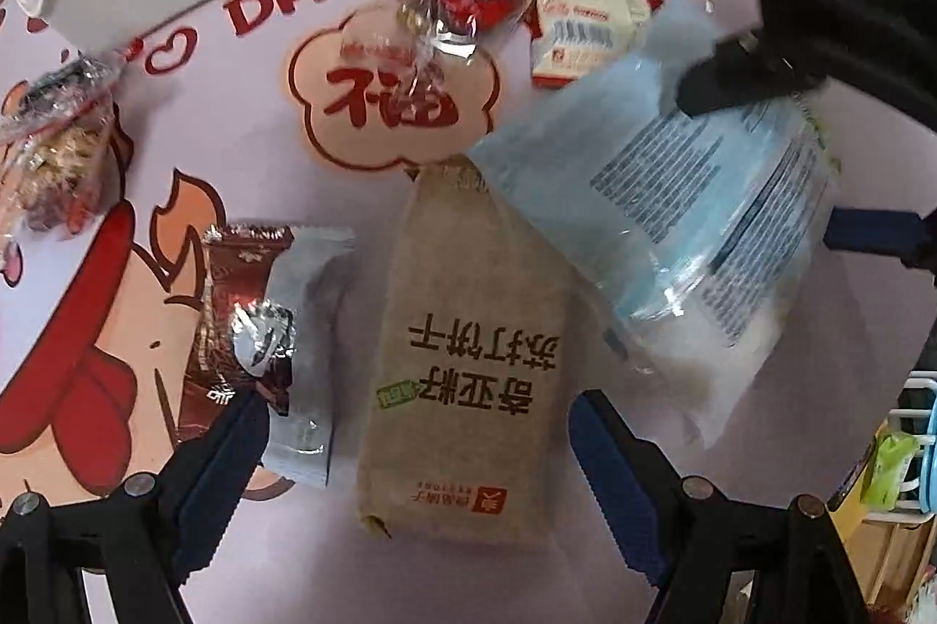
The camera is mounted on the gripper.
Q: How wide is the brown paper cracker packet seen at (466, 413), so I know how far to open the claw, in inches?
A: 2.1 inches
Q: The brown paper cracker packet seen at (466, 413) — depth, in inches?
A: 4.8 inches
